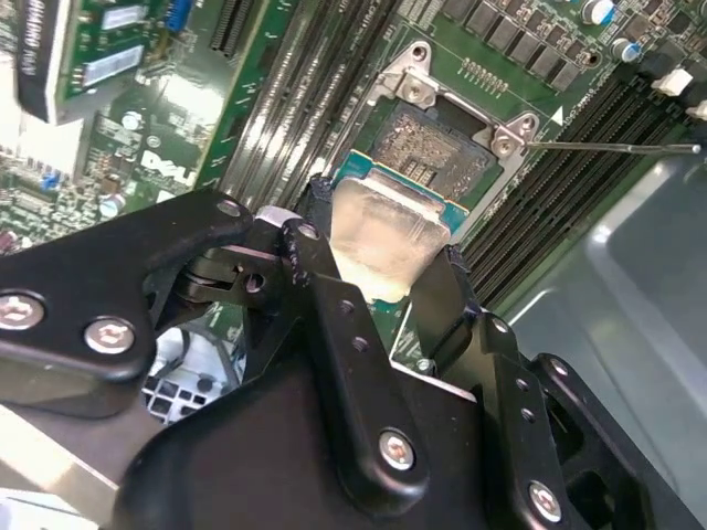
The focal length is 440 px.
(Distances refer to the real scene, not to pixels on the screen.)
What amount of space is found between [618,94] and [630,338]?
9.9cm

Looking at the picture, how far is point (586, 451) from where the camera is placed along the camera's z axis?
94mm

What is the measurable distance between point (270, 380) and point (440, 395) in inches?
1.41

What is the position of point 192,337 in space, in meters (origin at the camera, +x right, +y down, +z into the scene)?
(-0.101, 0.048, 0.280)

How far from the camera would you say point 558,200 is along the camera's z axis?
0.20 meters

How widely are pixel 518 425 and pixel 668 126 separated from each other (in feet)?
0.56

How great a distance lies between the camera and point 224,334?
0.26 m

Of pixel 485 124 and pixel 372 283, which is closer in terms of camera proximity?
pixel 372 283

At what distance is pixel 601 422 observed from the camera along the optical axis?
0.320ft

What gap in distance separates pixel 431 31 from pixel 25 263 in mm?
156

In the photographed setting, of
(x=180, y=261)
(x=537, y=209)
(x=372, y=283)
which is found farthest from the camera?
(x=537, y=209)

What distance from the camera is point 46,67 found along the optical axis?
11.0cm

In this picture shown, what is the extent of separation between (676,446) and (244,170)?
0.636 feet

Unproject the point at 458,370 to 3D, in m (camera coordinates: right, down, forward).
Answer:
(0.027, 0.027, 0.111)

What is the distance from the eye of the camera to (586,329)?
196 millimetres

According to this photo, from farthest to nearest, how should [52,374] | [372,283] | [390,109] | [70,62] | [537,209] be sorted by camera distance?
[537,209], [390,109], [372,283], [70,62], [52,374]

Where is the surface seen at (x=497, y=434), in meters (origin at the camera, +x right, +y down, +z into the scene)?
(0.026, 0.031, 0.078)

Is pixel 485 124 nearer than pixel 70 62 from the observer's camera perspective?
No

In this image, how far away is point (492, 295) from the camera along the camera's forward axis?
0.24 metres

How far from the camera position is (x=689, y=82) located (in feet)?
0.54

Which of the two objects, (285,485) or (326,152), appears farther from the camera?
(326,152)

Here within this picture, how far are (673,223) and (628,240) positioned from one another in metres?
0.02

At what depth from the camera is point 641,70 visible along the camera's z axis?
0.16m
